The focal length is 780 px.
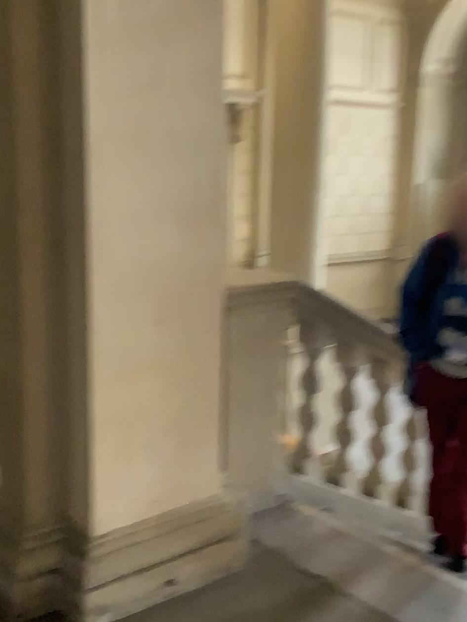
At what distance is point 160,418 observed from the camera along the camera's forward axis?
269 centimetres

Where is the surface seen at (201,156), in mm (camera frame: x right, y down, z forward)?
(-108, -521, 2636)

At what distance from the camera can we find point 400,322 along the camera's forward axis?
3.35 meters

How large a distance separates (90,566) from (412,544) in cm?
135

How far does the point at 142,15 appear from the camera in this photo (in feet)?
7.94

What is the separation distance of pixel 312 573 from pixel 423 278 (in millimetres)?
1243

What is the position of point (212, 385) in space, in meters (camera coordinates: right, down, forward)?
(-0.08, 0.27, 2.83)

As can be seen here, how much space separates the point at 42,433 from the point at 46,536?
0.35m

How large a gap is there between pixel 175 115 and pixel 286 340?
1265 millimetres

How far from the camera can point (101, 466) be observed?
258 cm

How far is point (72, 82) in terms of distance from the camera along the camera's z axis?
2418 millimetres

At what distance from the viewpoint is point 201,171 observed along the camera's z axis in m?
2.64

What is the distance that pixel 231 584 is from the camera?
9.22 feet

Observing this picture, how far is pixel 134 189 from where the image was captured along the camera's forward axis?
2487 millimetres

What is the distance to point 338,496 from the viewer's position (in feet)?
12.3

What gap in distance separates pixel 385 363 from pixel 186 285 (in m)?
1.68

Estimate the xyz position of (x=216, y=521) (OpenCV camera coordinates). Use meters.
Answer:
(-0.06, 0.77, 2.86)
